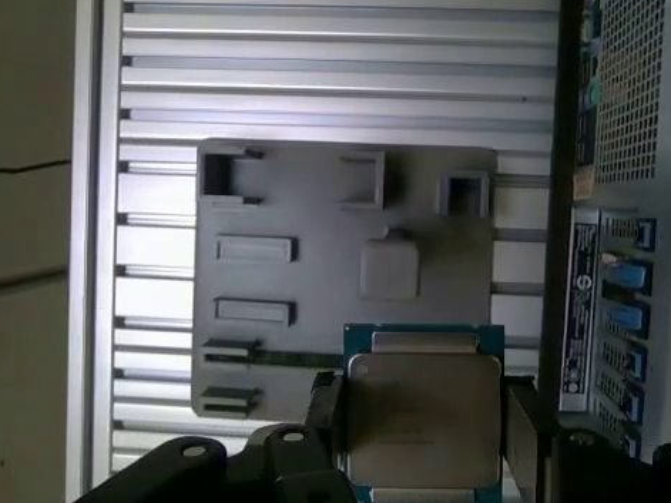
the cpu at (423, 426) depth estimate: 15.8 cm.
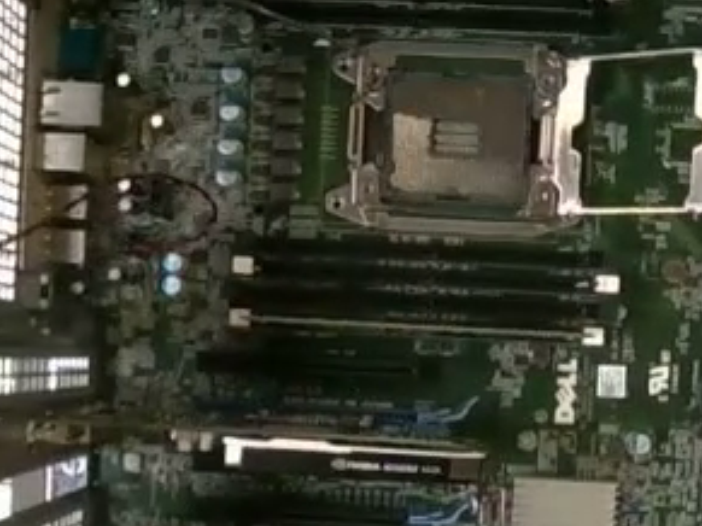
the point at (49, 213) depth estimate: 38.3 cm.
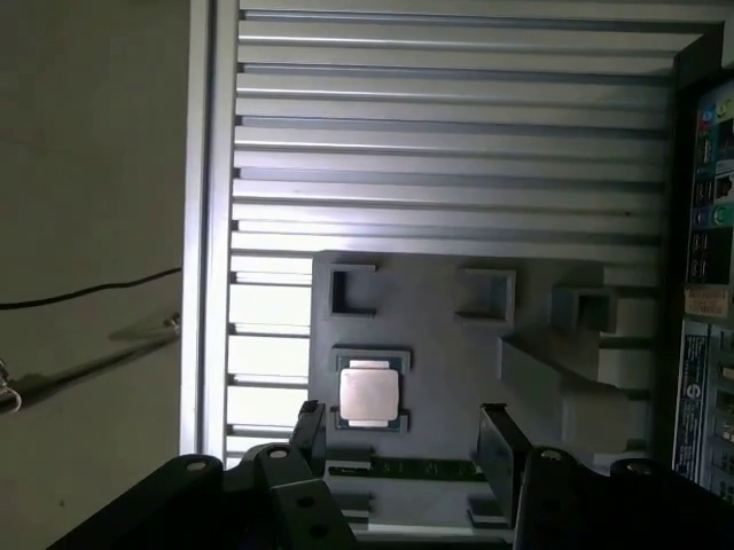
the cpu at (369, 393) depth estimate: 32.7 cm.
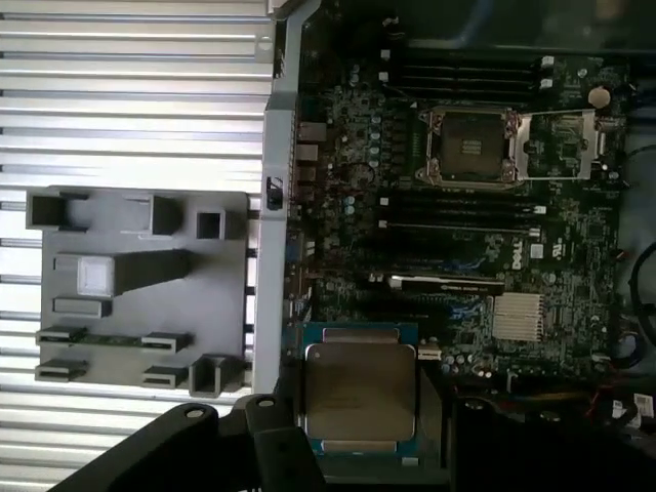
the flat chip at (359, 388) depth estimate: 15.7 cm.
